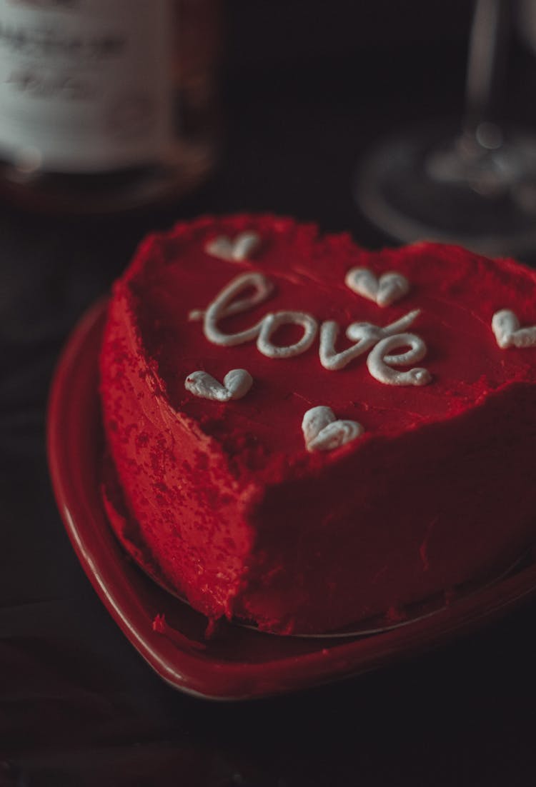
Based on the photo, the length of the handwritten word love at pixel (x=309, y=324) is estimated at 5.9 cm.
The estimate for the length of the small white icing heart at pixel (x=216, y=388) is 1.6 cm.
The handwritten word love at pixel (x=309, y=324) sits 38.5 cm from the camera.
